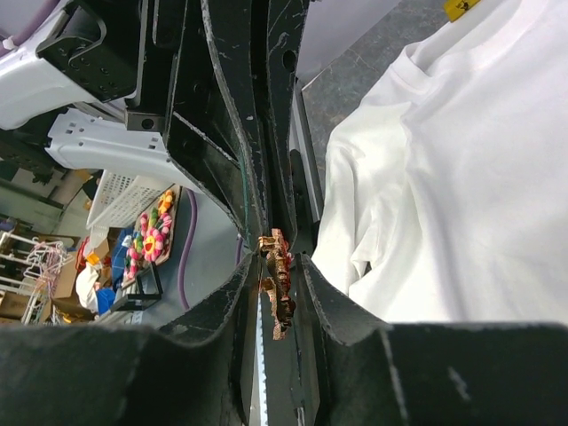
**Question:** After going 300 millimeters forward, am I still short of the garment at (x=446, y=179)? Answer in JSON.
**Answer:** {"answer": false}

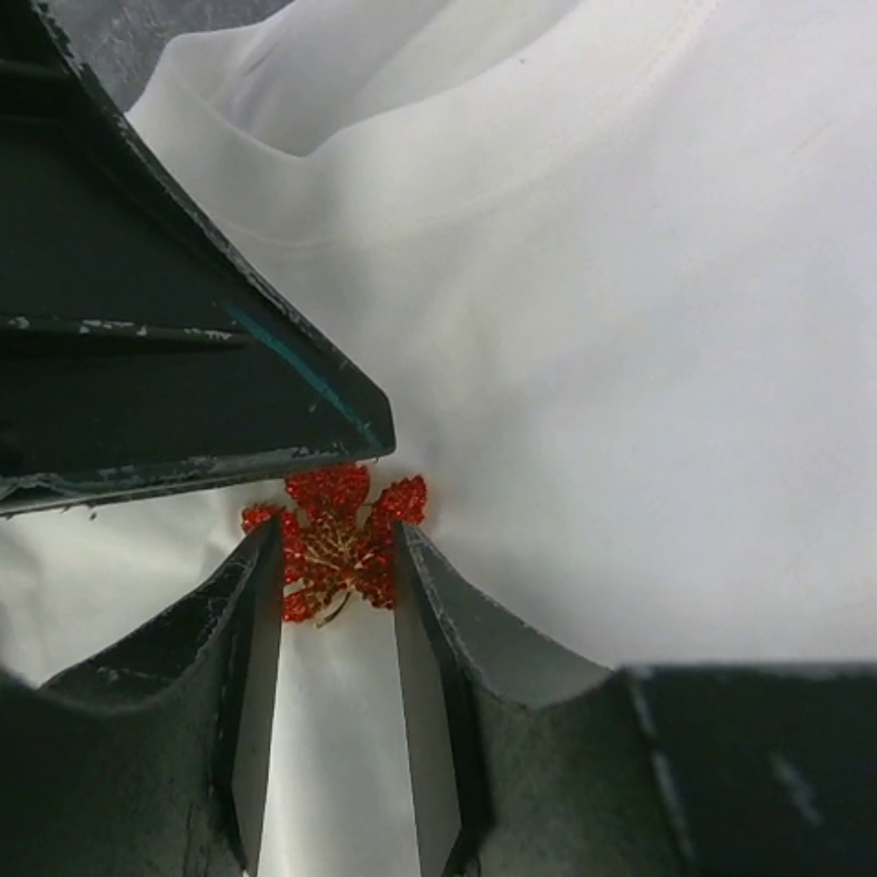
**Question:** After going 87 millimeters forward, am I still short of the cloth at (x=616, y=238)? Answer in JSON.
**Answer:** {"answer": false}

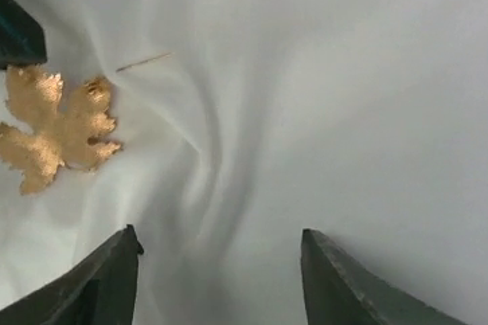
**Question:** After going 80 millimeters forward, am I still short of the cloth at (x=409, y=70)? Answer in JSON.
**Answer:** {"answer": false}

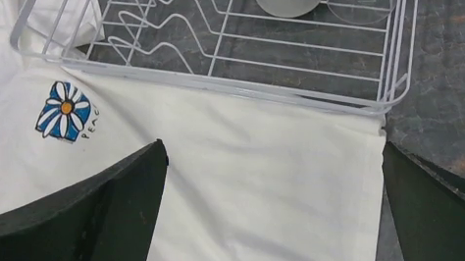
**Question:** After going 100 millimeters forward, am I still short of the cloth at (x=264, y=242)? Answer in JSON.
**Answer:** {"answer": false}

